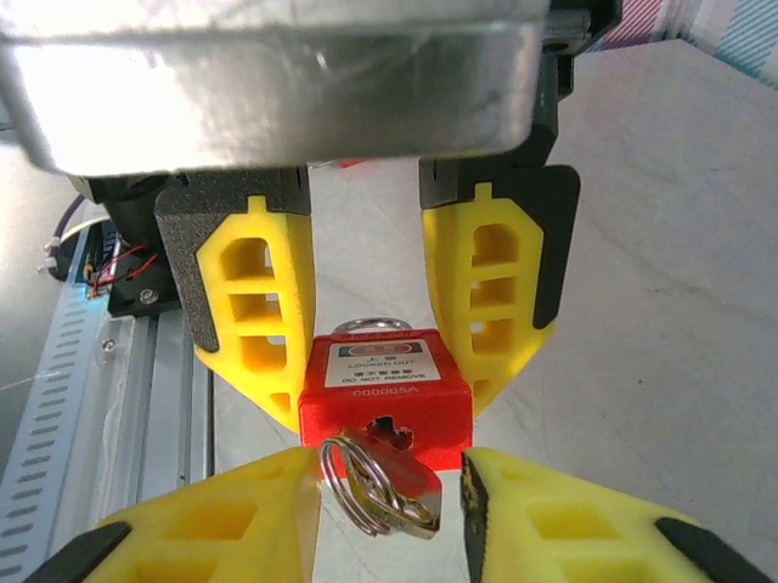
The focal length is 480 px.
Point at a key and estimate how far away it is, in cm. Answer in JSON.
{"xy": [401, 486], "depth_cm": 9.6}
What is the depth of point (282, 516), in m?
0.065
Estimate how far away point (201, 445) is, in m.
0.315
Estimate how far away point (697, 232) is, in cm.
43.0
